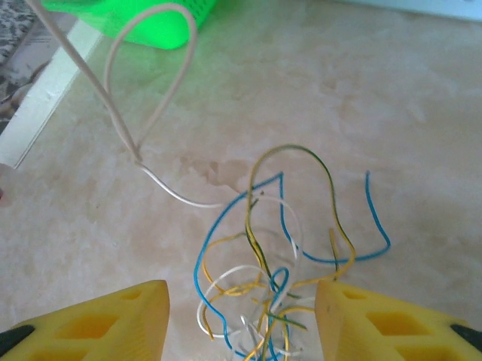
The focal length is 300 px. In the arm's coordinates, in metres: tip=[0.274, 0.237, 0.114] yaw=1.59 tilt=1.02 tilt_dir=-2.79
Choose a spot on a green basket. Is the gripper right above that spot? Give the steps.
Green basket: pixel (164, 30)
Going straight down, the gripper lands at: (323, 314)
Gap right in the picture ≈ -0.125 m
Gap up in the picture ≈ 0.284 m
Picture right, in the arm's axes = (cos(yaw), sin(yaw)) = (cos(1.59), sin(1.59)) = (-0.019, 1.000)
Picture up, in the arm's axes = (-sin(yaw), cos(yaw)) = (-1.000, -0.019)
Move = gap right * picture right + gap up * picture up = -0.125 * (-0.019, 1.000) + 0.284 * (-1.000, -0.019) = (-0.282, -0.130) m
Goal = tip + move = (0.274, 0.237) + (-0.282, -0.130) = (-0.008, 0.107) m
Distance to move = sqrt((-0.282)^2 + (-0.130)^2) = 0.311 m
Lined up (within 0.02 m)? 0.311 >= 0.02, so no
